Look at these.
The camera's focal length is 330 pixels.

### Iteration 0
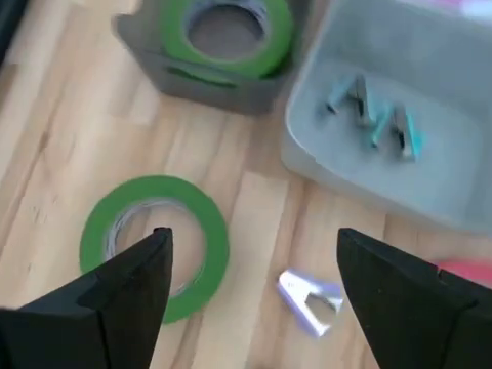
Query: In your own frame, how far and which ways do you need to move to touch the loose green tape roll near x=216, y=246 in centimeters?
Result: left by 2.0; down by 7.6; forward by 13.2

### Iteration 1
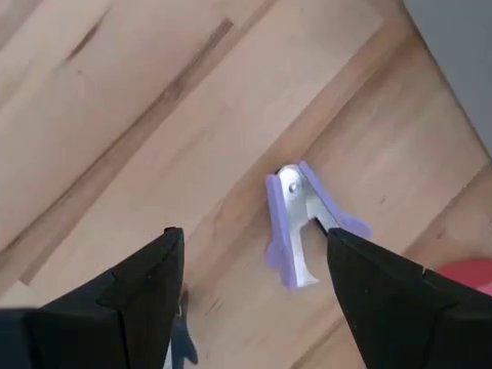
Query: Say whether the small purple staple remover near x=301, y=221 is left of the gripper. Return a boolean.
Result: false
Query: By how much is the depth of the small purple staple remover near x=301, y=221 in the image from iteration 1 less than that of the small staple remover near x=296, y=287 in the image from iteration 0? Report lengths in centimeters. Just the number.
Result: 12.6
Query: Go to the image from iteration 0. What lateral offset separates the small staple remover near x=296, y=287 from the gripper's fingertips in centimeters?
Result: right by 4.5
